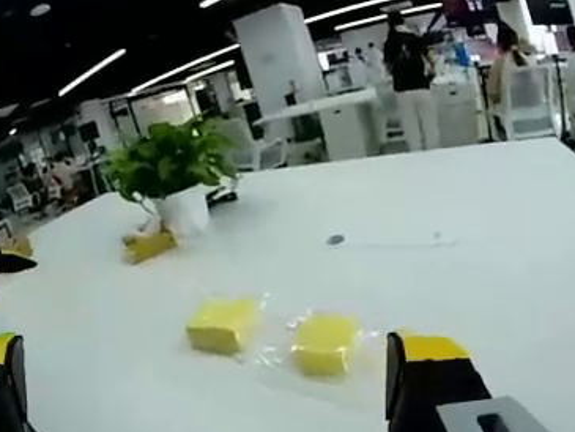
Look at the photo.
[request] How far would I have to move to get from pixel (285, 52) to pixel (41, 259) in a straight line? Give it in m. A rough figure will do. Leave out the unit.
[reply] 5.3
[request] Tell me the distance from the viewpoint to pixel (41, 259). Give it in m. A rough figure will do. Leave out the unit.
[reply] 1.0
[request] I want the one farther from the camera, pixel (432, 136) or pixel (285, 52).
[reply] pixel (285, 52)
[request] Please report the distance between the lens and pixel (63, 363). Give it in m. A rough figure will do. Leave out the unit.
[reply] 0.4
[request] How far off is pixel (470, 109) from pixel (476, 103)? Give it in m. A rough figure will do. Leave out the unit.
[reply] 0.1
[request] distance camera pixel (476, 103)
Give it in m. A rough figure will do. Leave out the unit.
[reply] 2.7
